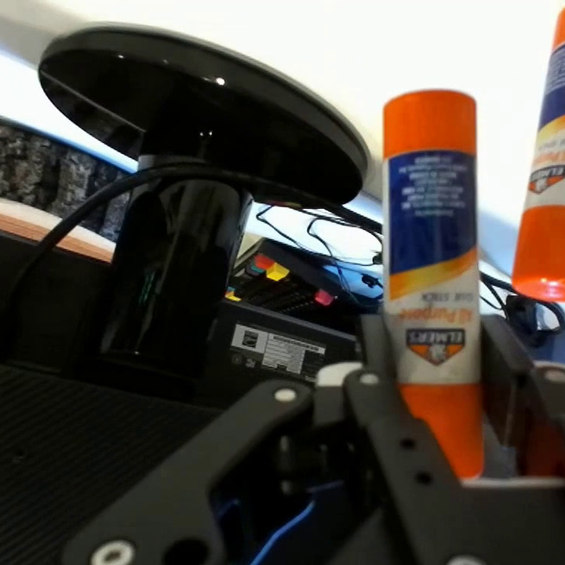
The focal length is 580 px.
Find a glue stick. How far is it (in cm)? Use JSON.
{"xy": [430, 116], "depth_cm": 15.2}
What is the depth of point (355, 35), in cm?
25.8
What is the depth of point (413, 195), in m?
0.15
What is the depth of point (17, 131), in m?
0.46
